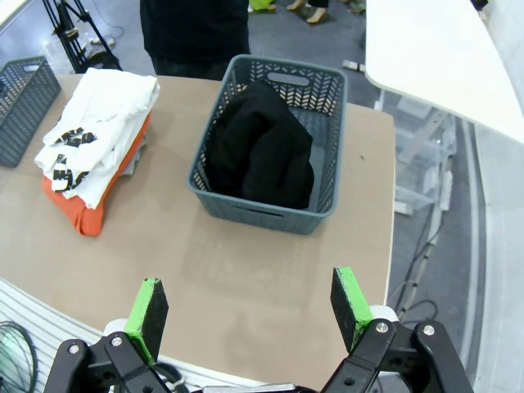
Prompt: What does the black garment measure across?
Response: 16.4 cm

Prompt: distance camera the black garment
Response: 41.8 cm

